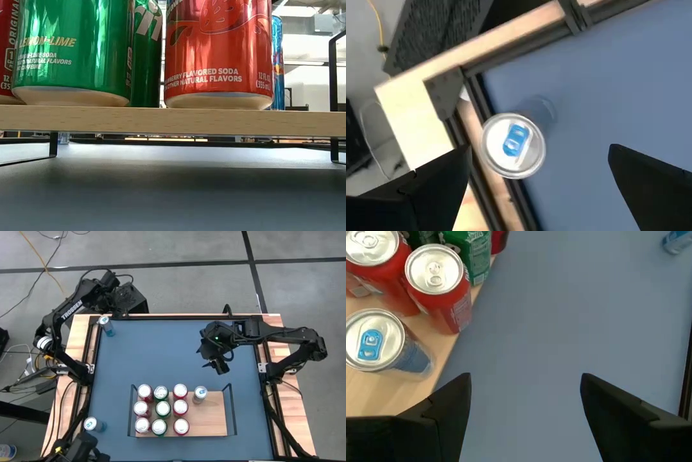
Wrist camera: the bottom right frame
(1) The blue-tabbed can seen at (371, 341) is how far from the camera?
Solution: about 6.4 inches
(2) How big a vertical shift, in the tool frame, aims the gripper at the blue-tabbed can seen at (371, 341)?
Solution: 0.1 inches up
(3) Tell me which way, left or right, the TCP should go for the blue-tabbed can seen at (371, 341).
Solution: left
